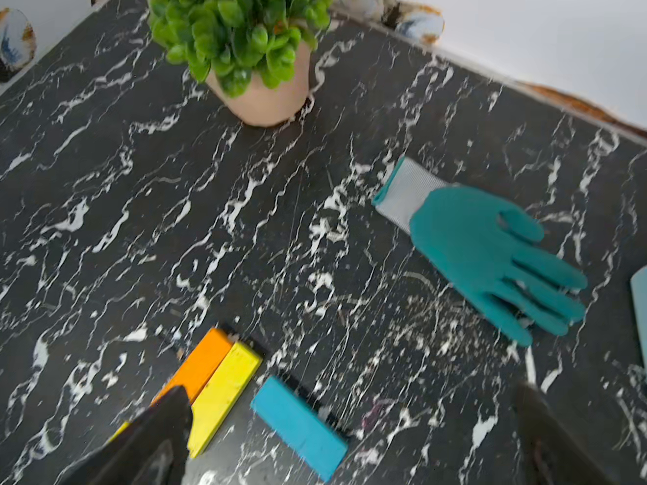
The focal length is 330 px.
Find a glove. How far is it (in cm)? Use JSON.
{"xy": [474, 234], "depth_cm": 33.0}
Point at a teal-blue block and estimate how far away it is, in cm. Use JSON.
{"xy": [317, 445], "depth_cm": 28.4}
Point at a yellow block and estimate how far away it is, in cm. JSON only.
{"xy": [223, 389], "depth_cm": 30.3}
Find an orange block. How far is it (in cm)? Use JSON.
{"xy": [207, 356], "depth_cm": 31.4}
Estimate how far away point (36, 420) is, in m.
0.315
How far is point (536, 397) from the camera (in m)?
0.092
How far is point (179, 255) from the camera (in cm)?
36.6
